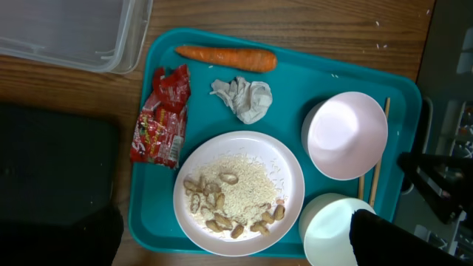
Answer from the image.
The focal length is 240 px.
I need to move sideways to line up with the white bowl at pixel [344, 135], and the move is 16 centimetres right.
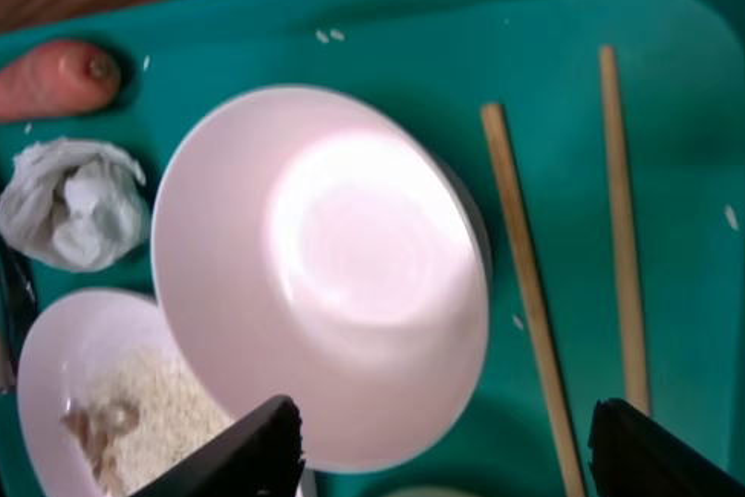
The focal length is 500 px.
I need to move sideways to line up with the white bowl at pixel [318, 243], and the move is 5 centimetres left.
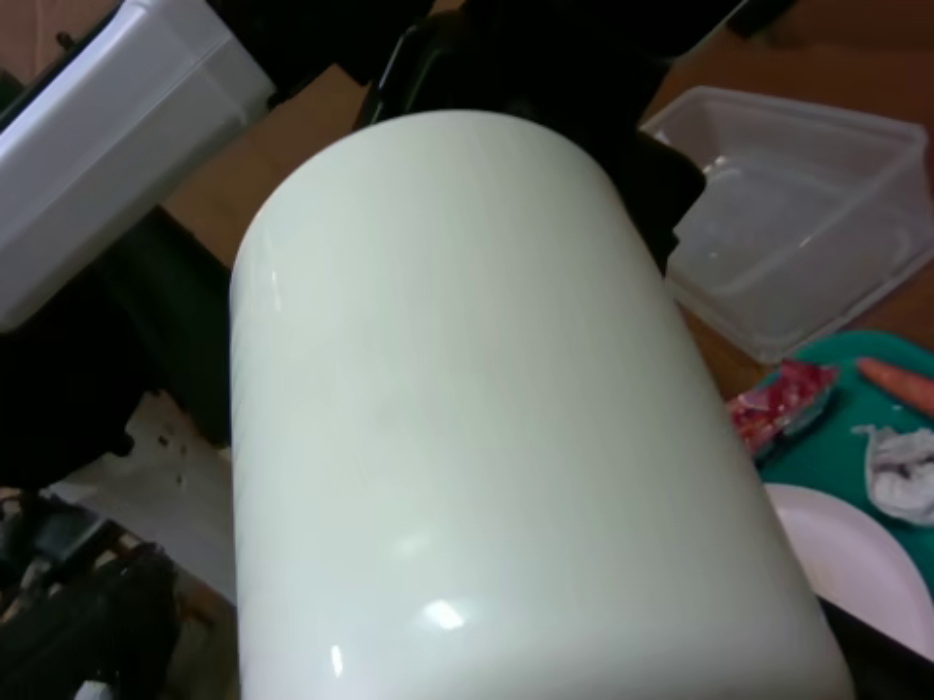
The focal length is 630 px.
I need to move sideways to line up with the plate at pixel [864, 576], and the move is 26 centimetres right.
